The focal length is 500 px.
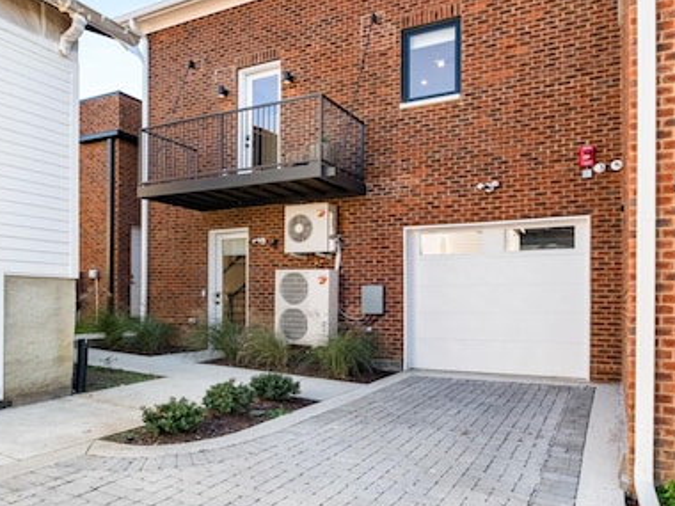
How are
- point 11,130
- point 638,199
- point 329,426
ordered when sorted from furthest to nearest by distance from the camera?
point 11,130 > point 329,426 > point 638,199

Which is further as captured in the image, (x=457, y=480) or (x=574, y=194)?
(x=574, y=194)

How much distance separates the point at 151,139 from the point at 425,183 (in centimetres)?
621

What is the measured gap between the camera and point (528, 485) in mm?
3348

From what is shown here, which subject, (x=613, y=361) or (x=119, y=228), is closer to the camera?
(x=613, y=361)

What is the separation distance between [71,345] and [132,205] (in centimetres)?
721

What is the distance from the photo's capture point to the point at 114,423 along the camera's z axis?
517 cm

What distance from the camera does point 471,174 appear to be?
7.83m

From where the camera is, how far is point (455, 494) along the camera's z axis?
128 inches

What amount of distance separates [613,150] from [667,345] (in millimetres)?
4700

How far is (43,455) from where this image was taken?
4210 mm

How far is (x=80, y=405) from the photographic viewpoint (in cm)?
598

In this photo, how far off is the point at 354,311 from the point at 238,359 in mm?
2146

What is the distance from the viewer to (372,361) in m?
8.08

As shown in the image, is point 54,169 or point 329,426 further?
point 54,169

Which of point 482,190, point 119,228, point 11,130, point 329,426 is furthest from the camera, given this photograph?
point 119,228

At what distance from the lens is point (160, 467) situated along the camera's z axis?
3816 millimetres

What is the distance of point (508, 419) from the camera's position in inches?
196

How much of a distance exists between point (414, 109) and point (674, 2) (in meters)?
5.32

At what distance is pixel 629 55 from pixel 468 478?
315cm

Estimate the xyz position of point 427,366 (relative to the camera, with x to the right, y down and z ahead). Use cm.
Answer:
(150, 190, 814)

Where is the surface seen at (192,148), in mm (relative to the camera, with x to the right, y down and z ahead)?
(-2829, -2036, 10391)

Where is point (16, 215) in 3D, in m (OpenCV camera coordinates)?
(-3.78, -0.42, 6.31)
